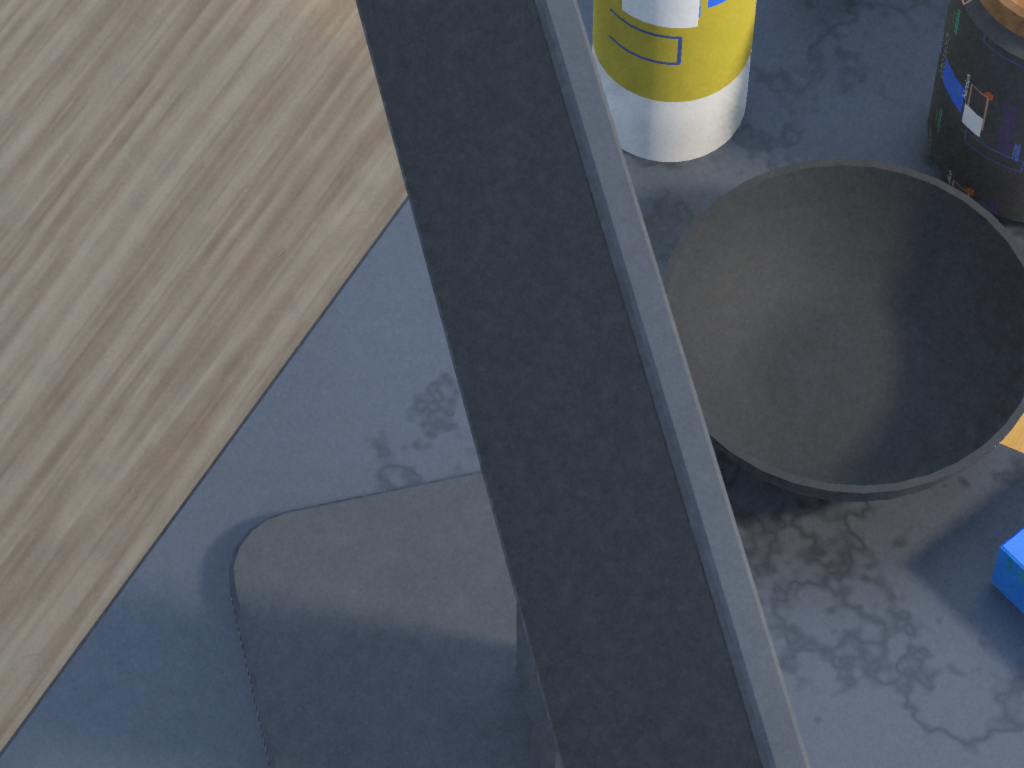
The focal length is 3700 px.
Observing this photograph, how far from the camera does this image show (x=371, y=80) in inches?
88.07

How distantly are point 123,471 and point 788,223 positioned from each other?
2.652 feet

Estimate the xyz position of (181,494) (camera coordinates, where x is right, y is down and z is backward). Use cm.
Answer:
(-18.7, 6.2, -209.2)

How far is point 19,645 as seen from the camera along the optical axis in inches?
80.48

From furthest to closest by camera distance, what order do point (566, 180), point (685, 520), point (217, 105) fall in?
point (217, 105) > point (566, 180) > point (685, 520)

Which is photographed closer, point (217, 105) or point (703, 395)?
point (703, 395)

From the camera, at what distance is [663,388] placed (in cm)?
80.0

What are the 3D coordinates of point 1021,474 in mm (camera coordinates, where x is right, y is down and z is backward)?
(185, 33, -1342)

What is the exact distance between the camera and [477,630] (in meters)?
1.298

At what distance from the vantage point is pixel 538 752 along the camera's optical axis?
1270 mm

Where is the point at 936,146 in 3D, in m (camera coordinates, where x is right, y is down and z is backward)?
(0.160, -0.090, -1.396)

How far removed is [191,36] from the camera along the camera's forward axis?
2253mm

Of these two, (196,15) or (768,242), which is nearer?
(768,242)

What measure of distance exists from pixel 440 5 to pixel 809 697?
0.360m

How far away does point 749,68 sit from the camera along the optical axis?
55.23 inches

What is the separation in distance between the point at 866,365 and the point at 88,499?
0.822 meters

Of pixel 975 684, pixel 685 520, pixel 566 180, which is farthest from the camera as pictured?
pixel 975 684

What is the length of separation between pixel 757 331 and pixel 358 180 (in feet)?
2.821

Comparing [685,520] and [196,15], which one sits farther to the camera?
[196,15]

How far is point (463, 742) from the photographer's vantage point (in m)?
1.276

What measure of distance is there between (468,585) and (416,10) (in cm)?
27.9

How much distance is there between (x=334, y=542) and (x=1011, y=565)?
0.239 metres

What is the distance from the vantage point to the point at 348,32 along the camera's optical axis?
225.5 cm
